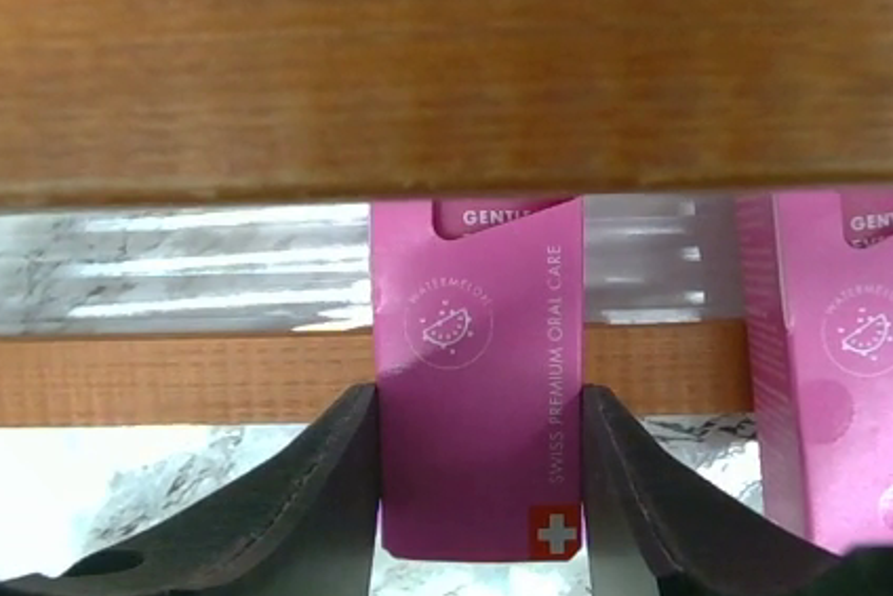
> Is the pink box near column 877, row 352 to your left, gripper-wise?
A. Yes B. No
B. No
